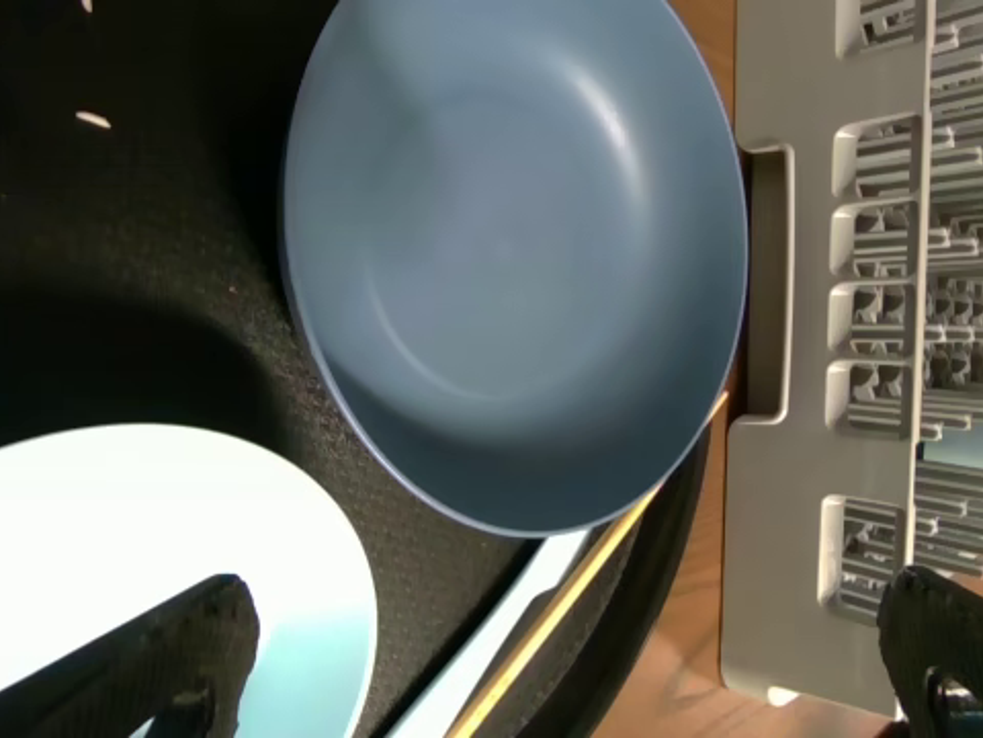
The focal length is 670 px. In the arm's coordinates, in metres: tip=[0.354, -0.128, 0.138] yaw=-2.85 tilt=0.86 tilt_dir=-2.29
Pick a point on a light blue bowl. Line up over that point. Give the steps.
Light blue bowl: pixel (115, 564)
Going straight down, the gripper lands at: (290, 490)
Error right in the image ≈ -0.029 m
Error up in the image ≈ -0.024 m
Image right, in the arm's axes = (cos(yaw), sin(yaw)) = (cos(-2.85), sin(-2.85)) = (-0.958, -0.287)
Image up, in the arm's axes = (-sin(yaw), cos(yaw)) = (0.287, -0.958)
Move = error right · image right + error up · image up = -0.029 · (-0.958, -0.287) + (-0.024) · (0.287, -0.958) = (0.021, 0.031) m
Goal = tip + move = (0.354, -0.128) + (0.021, 0.031) = (0.375, -0.097) m
Distance to move = √(0.021² + 0.031²) = 0.037 m
Already lined up (within 0.02 m)? 0.037 ≥ 0.02, so no
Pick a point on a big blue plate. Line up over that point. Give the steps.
Big blue plate: pixel (515, 244)
Going straight down, the gripper lands at: (290, 490)
Error right in the image ≈ 0.106 m
Error up in the image ≈ 0.076 m
Image right, in the arm's axes = (cos(yaw), sin(yaw)) = (cos(-2.85), sin(-2.85)) = (-0.958, -0.287)
Image up, in the arm's axes = (-sin(yaw), cos(yaw)) = (0.287, -0.958)
Move = error right · image right + error up · image up = 0.106 · (-0.958, -0.287) + 0.076 · (0.287, -0.958) = (-0.080, -0.103) m
Goal = tip + move = (0.354, -0.128) + (-0.080, -0.103) = (0.274, -0.231) m
Distance to move = √((-0.080)² + (-0.103)²) = 0.130 m
Already lined up (within 0.02 m)? 0.130 ≥ 0.02, so no
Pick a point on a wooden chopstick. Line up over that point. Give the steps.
Wooden chopstick: pixel (551, 620)
Going straight down, the gripper lands at: (290, 490)
Error right in the image ≈ 0.121 m
Error up in the image ≈ -0.078 m
Image right, in the arm's axes = (cos(yaw), sin(yaw)) = (cos(-2.85), sin(-2.85)) = (-0.958, -0.287)
Image up, in the arm's axes = (-sin(yaw), cos(yaw)) = (0.287, -0.958)
Move = error right · image right + error up · image up = 0.121 · (-0.958, -0.287) + (-0.078) · (0.287, -0.958) = (-0.138, 0.040) m
Goal = tip + move = (0.354, -0.128) + (-0.138, 0.040) = (0.216, -0.088) m
Distance to move = √((-0.138)² + 0.040²) = 0.144 m
Already lined up (within 0.02 m)? 0.144 ≥ 0.02, so no
